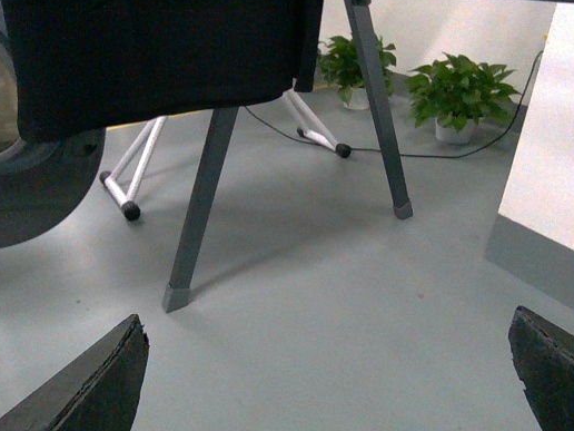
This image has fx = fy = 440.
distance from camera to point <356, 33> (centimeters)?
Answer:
88.6
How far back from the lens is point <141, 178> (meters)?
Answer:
1.281
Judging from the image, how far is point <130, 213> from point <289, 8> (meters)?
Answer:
0.777
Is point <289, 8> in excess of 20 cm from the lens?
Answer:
Yep
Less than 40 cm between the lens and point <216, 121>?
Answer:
Nope
